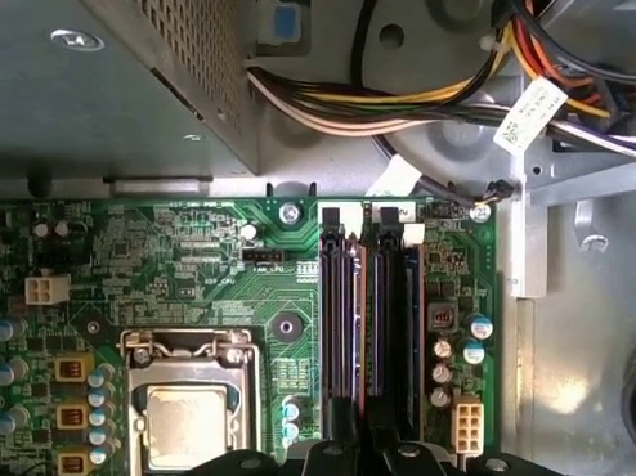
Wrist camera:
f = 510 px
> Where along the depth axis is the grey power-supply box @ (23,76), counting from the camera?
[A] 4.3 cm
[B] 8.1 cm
B
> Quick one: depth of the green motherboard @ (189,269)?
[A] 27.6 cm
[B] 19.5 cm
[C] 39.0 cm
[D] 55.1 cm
B
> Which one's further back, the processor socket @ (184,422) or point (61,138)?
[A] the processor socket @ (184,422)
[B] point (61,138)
A
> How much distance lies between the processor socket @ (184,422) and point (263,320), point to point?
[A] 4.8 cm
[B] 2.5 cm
A
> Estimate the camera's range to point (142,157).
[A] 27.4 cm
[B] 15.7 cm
B
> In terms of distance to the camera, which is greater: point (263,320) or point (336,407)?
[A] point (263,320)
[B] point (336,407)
A
